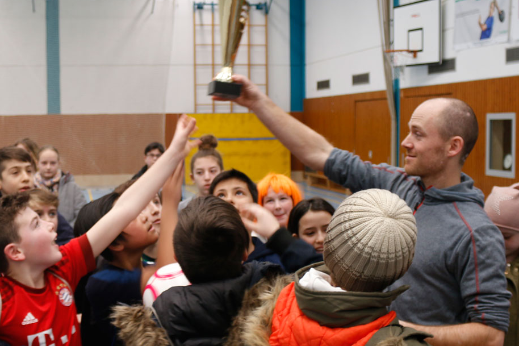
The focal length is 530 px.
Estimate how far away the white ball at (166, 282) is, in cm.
174.8
